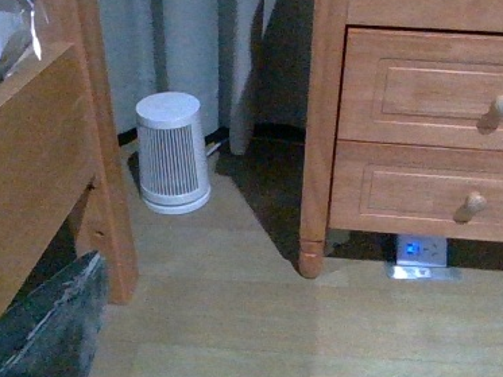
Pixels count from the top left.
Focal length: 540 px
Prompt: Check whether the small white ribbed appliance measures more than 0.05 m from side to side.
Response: Yes

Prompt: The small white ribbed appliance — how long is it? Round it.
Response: Approximately 0.22 m.

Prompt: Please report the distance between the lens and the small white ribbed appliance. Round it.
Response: Approximately 0.93 m.

